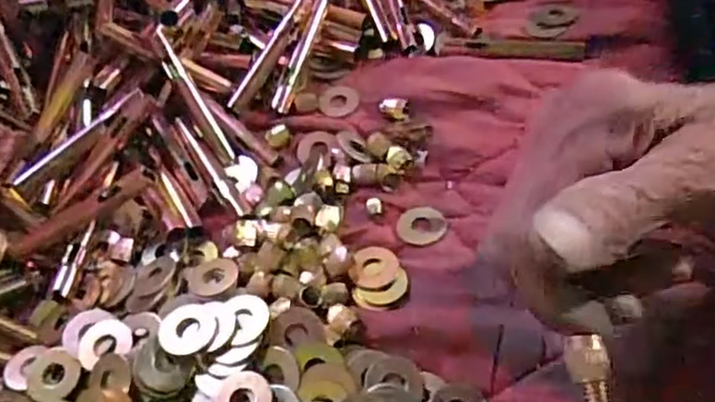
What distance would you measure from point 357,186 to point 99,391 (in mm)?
157

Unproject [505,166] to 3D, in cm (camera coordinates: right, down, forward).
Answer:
(7.6, -1.8, 34.0)

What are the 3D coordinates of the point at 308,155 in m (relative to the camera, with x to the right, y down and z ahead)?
(-0.028, -0.027, 0.368)

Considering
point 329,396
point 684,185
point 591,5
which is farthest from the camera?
point 591,5

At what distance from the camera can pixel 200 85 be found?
1.262ft

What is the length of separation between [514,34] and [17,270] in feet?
1.029

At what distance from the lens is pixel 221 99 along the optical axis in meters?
0.390

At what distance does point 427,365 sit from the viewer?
0.288 meters

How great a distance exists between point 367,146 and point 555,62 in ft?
0.400

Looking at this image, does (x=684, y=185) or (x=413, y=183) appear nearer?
(x=684, y=185)

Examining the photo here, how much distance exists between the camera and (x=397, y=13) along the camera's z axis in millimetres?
398

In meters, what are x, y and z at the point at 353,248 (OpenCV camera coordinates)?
(-0.002, 0.024, 0.332)

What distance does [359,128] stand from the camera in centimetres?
37.0

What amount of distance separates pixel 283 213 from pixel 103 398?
0.118 metres

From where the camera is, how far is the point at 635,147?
0.670ft

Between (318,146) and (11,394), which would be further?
(318,146)

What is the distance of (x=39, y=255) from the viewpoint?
1.129 ft

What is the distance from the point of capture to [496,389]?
28.0 cm

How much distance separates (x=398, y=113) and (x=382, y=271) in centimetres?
9.8

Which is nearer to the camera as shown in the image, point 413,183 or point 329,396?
point 329,396

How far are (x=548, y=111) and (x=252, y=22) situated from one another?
19.6cm

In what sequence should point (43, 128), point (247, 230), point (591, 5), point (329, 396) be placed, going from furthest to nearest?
point (591, 5) → point (43, 128) → point (247, 230) → point (329, 396)

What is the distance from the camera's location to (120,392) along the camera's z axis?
0.281 meters
